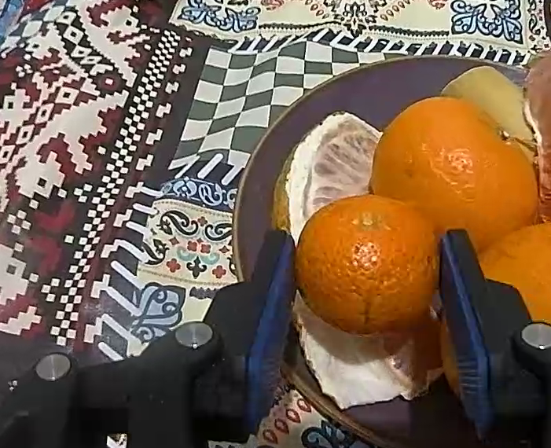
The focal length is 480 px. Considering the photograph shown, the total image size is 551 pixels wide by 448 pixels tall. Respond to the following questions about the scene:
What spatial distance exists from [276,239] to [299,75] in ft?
0.47

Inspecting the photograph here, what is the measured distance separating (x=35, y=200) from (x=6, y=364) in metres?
0.07

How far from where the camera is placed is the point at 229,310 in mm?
96

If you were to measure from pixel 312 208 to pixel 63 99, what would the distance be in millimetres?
129

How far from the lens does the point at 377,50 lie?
259mm

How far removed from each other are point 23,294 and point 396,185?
0.468ft

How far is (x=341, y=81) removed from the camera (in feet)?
0.71

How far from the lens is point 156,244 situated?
178 millimetres

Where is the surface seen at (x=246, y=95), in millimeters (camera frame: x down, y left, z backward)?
(-62, 15, -233)

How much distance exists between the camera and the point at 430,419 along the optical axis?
0.451 feet

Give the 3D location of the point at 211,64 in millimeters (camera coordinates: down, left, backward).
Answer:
(-86, 37, -255)

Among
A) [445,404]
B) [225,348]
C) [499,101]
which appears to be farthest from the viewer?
[499,101]

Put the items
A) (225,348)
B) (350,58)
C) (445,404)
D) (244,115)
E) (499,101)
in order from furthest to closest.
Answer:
(350,58), (244,115), (499,101), (445,404), (225,348)

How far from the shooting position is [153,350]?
0.08 metres

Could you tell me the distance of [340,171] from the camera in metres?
0.18

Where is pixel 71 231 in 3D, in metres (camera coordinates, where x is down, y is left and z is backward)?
(0.006, 0.082, -0.183)

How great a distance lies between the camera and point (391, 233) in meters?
0.11

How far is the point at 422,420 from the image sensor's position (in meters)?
0.14

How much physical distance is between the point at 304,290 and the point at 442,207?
0.06m

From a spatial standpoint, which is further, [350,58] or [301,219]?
[350,58]

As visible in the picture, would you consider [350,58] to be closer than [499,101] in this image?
No

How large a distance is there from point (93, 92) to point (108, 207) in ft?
0.20

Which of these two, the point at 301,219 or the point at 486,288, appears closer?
the point at 486,288
